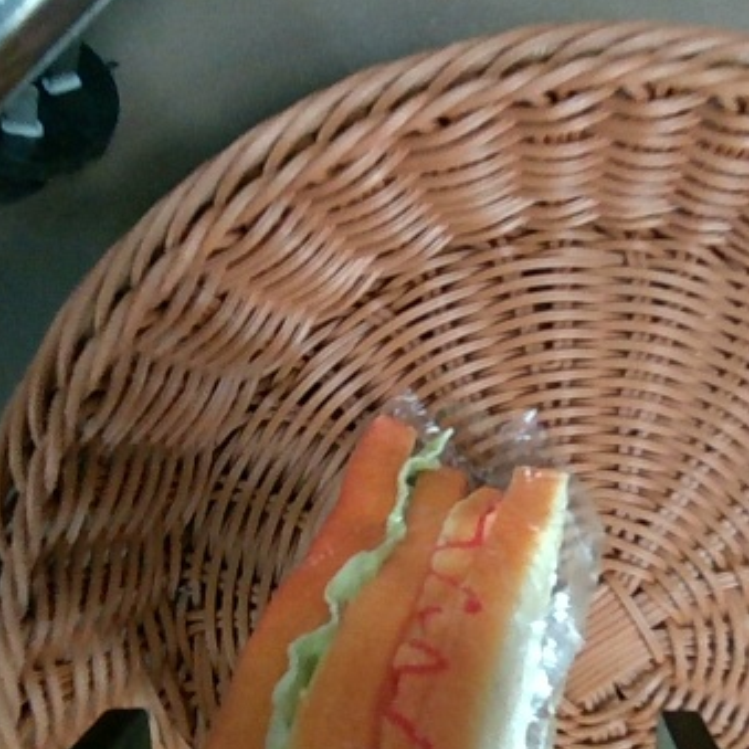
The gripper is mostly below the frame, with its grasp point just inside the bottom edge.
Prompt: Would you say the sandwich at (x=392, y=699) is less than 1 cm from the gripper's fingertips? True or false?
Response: False

